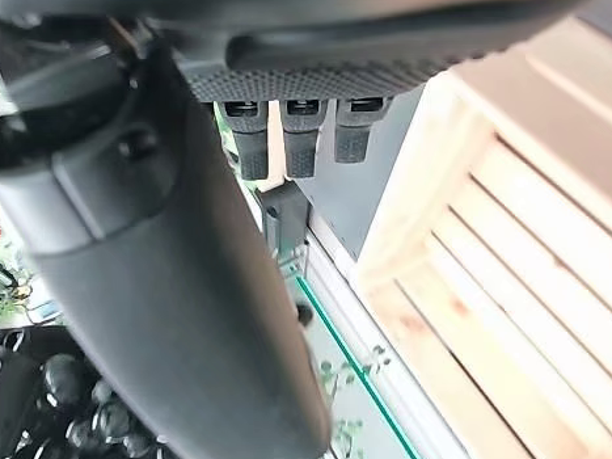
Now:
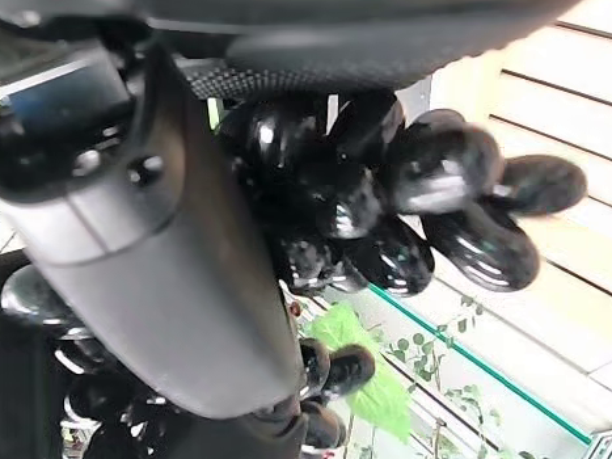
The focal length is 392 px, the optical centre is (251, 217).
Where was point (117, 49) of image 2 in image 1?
on the gripper
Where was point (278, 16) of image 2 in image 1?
on the gripper
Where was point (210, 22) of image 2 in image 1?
on the gripper
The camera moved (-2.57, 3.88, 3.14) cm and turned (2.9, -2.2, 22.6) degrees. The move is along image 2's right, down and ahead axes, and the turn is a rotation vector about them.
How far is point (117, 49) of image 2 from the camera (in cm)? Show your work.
In image 1: it moves with the camera, so can't triangulate
Depth by eye: about 5.5 cm
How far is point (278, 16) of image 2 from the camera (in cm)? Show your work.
In image 1: it moves with the camera, so can't triangulate
Depth by eye: about 5.2 cm
